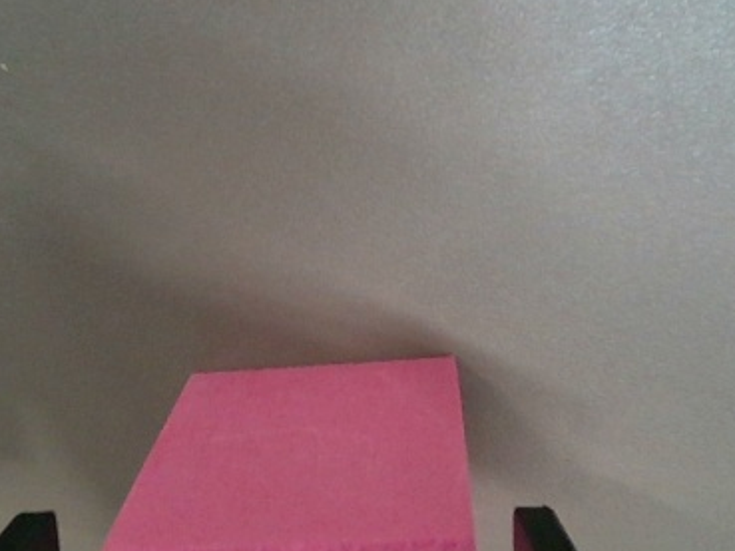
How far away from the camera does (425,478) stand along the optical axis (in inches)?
5.19

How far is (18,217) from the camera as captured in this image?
164 mm

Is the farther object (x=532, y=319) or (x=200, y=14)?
(x=532, y=319)

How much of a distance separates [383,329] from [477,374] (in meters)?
0.024

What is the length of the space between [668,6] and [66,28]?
0.116 meters

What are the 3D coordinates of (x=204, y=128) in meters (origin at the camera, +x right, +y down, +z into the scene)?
(-0.033, -0.030, 0.155)

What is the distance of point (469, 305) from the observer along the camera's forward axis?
169 millimetres

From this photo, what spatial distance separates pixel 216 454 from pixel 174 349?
4.0cm

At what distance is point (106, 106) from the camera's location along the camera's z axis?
15.4 cm

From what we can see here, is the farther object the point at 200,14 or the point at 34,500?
the point at 34,500

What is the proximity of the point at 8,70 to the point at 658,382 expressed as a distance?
15.4cm

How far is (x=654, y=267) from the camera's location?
0.164 metres

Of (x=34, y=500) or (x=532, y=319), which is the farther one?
(x=34, y=500)

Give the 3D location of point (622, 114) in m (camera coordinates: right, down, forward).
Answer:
(0.050, -0.032, 0.152)

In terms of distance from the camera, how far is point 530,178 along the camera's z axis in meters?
0.157

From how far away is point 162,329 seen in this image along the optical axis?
6.82 inches

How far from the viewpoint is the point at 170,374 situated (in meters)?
0.177

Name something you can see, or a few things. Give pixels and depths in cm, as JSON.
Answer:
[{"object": "red block", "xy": [305, 548], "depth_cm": 11.9}]
